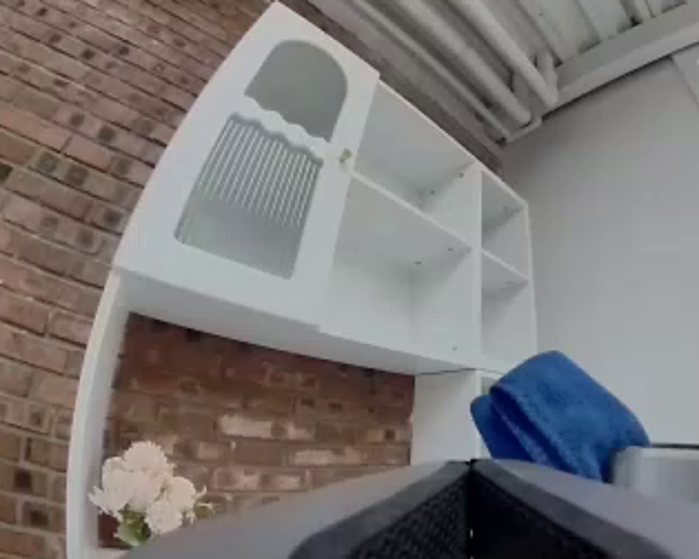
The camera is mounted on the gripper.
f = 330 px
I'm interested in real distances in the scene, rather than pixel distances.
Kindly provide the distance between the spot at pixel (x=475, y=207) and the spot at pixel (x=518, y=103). 88.2 cm
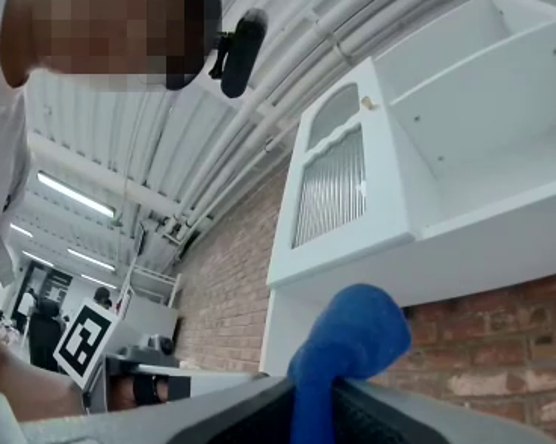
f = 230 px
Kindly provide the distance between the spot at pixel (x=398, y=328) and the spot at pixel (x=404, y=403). 5.0 cm
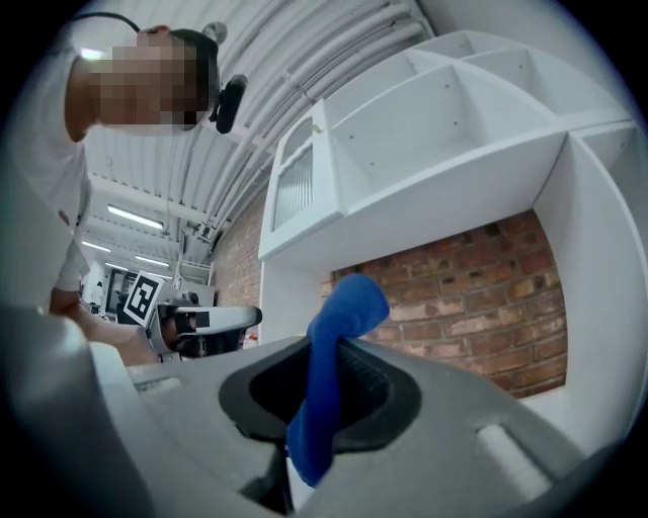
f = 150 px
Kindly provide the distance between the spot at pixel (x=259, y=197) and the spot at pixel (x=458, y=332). 203.0 cm
